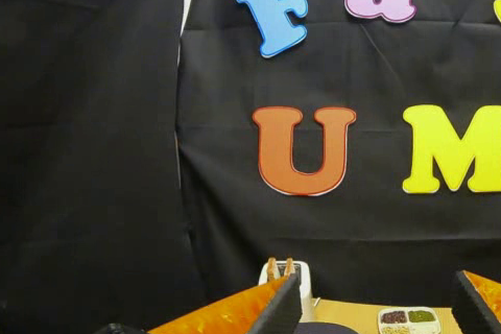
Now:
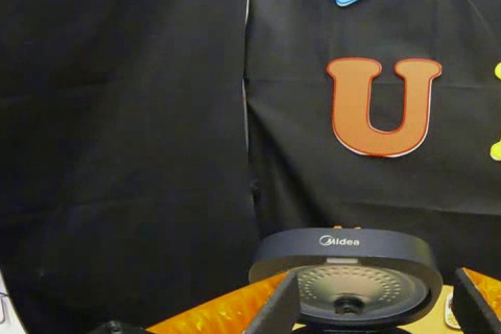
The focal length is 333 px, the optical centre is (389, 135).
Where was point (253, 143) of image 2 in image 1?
[185, 186]
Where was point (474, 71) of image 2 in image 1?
[385, 116]
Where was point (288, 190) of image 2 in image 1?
[221, 229]
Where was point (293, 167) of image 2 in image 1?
[224, 207]
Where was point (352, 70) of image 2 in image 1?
[275, 118]
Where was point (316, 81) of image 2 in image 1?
[243, 128]
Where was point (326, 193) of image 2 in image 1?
[256, 230]
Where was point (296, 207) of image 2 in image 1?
[230, 243]
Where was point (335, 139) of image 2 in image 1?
[262, 181]
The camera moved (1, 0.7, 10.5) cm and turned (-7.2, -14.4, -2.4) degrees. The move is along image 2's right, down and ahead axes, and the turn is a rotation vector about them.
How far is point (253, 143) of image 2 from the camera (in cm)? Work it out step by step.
Match in image 1: (185, 186)
Lens distortion: too large to triangulate
Depth by eye ≈ 99.2 cm
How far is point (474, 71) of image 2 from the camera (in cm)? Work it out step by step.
Match in image 1: (385, 116)
Lens distortion: too large to triangulate
Depth by eye ≈ 81.8 cm
